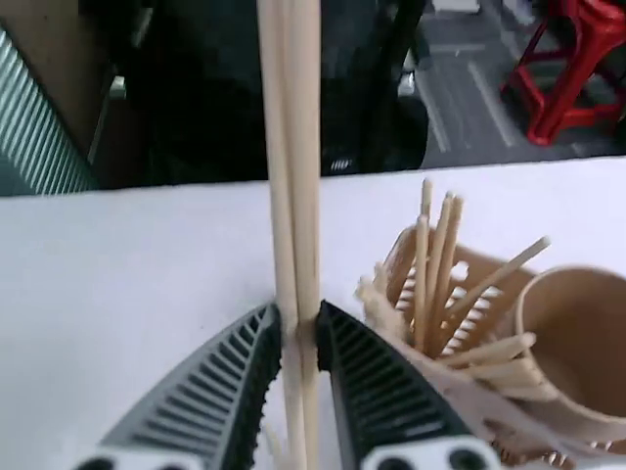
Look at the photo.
Query: For the point at column 17, row 205 and the point at column 17, row 87, which is farther from the camera?
Result: point at column 17, row 87
Query: Camera distance of the point at column 63, row 83 in centimeters? Digits only.
Result: 99.9
Query: From the point at column 17, row 205, how far is the point at column 593, row 80 in centimeters? Digits only.
Result: 205.0
Query: What's the camera depth reading for the point at column 359, row 385 in centimeters? Digits only.
Result: 9.7
